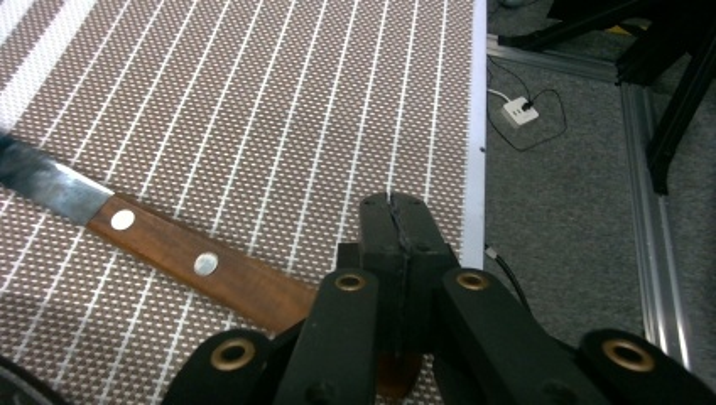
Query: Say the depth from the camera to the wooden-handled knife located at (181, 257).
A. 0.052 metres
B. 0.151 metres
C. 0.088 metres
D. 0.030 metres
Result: C
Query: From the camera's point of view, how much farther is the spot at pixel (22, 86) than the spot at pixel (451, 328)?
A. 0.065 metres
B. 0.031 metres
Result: A
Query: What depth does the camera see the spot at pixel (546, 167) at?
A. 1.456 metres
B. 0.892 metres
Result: B
